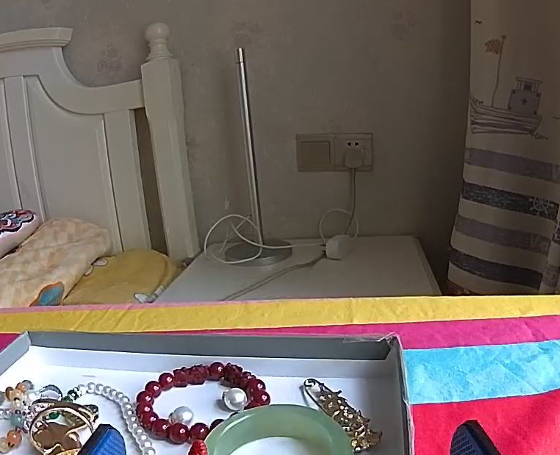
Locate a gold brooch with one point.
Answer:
(346, 413)

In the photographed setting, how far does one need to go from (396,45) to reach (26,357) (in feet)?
3.107

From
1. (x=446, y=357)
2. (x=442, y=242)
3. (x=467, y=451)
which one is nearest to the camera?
(x=467, y=451)

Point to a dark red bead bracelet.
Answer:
(203, 398)

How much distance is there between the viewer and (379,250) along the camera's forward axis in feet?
3.172

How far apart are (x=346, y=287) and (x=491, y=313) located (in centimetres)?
44.4

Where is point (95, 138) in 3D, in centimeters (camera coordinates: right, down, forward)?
(-46.4, -24.0, 107.3)

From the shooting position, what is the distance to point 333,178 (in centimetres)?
105.8

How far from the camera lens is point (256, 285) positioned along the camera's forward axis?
0.824 metres

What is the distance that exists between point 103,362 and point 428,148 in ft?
2.923

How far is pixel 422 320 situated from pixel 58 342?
29.7 cm

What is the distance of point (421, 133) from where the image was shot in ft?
3.282

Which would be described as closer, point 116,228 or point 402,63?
point 402,63

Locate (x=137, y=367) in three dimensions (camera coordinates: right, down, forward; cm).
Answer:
(-10.4, 9.8, 30.5)

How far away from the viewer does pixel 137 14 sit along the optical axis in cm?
101.7

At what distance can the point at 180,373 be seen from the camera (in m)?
0.286

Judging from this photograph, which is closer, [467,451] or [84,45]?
[467,451]

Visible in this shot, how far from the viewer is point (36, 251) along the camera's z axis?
0.933 m

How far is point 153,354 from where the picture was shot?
0.998 feet
